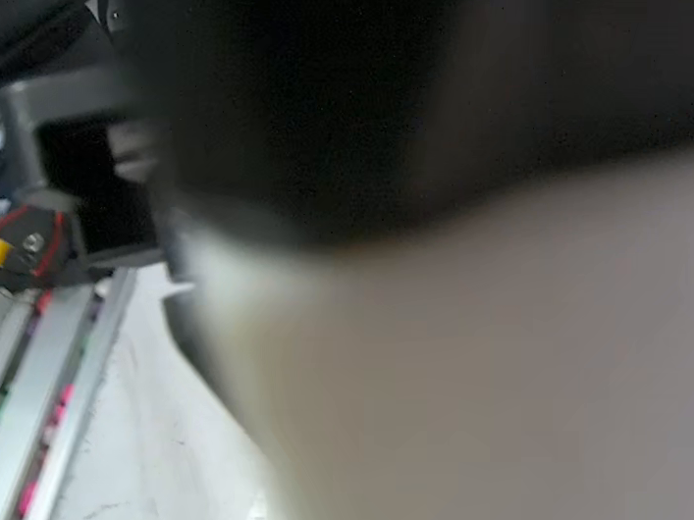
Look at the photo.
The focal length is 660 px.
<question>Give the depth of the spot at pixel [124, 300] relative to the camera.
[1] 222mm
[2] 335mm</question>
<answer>2</answer>
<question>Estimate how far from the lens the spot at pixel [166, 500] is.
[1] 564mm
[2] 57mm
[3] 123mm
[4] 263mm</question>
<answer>4</answer>
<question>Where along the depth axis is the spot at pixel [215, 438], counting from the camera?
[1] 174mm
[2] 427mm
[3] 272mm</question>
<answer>3</answer>
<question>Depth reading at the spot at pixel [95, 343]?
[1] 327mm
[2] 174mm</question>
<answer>1</answer>
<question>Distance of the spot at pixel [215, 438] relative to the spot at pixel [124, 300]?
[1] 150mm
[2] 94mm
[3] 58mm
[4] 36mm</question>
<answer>2</answer>
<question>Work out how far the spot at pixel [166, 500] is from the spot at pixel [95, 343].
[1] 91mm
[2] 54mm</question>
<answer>1</answer>
